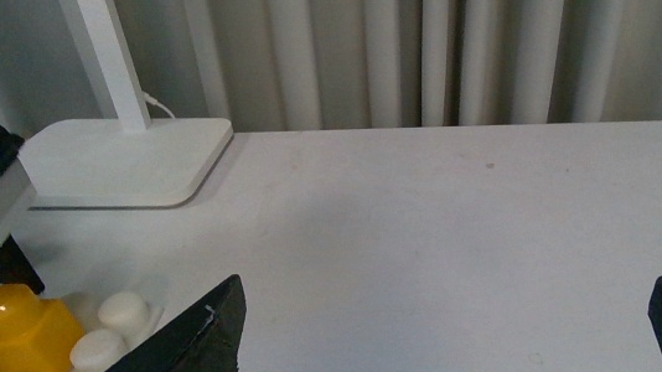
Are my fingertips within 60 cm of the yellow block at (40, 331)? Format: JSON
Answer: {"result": true}
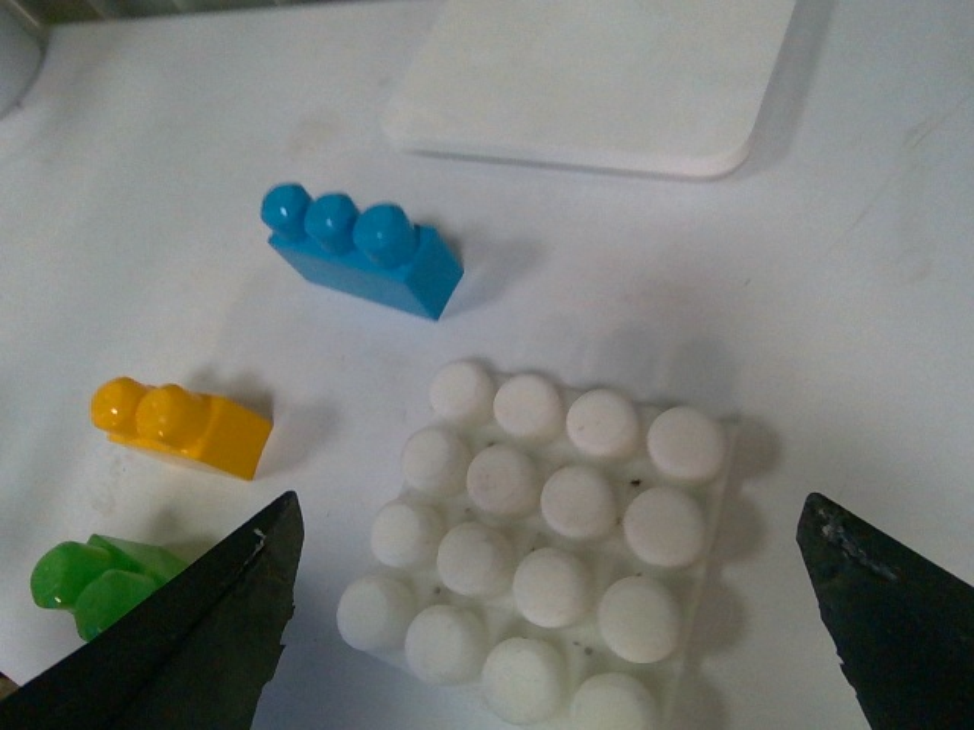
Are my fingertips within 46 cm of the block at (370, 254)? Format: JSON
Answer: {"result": true}
